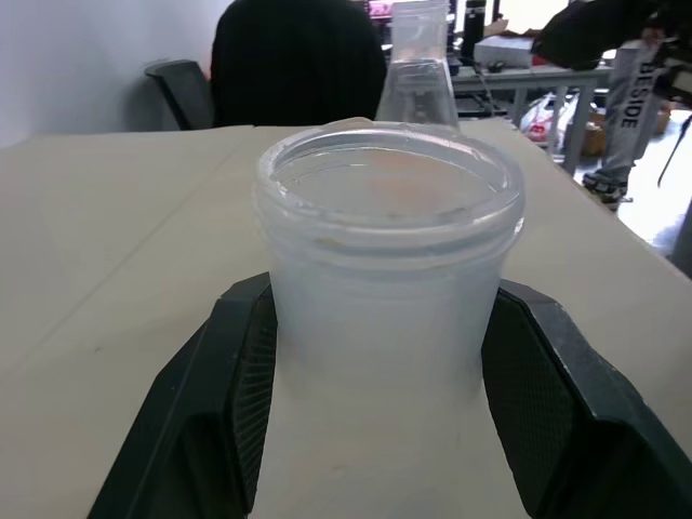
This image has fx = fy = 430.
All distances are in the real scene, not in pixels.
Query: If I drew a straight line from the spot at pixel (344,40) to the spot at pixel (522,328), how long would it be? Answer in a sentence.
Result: Measured point to point, the spot at pixel (344,40) and the spot at pixel (522,328) are 91.5 centimeters apart.
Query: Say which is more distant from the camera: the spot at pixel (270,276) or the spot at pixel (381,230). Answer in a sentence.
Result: As for the spot at pixel (270,276) and the spot at pixel (381,230), the farther away is the spot at pixel (270,276).
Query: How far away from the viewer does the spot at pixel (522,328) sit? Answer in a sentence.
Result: The distance between the lens and the spot at pixel (522,328) is 7.2 centimeters.
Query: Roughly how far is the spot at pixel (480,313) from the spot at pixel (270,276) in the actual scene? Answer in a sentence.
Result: The 3D distance between the spot at pixel (480,313) and the spot at pixel (270,276) comes to 4.0 centimeters.
